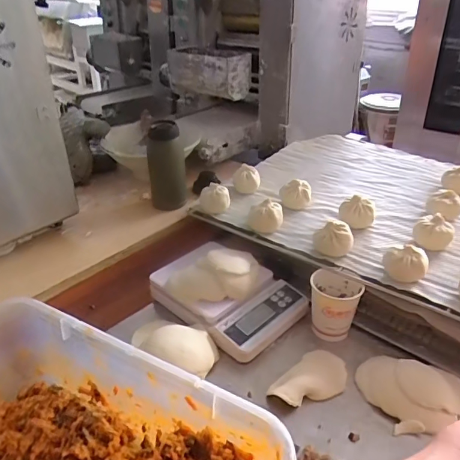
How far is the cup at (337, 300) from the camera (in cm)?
62.9
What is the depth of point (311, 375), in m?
0.549
